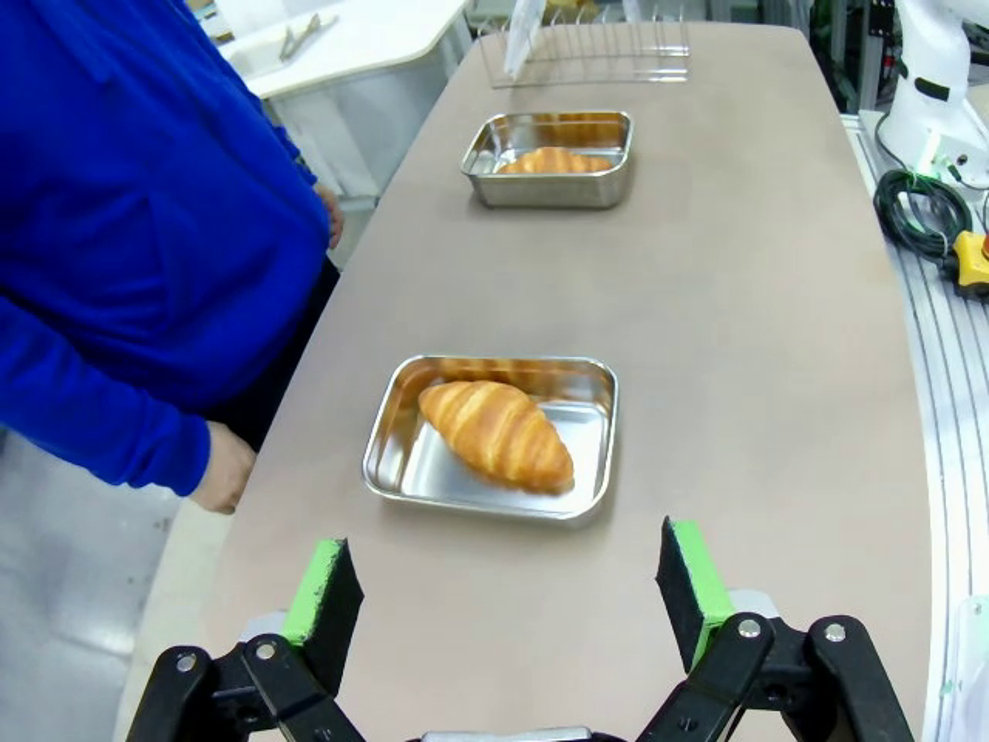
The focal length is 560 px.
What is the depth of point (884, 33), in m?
1.048
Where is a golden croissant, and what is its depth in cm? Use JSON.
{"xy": [489, 421], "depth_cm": 42.2}
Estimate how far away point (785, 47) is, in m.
0.702
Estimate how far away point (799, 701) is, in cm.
8.5
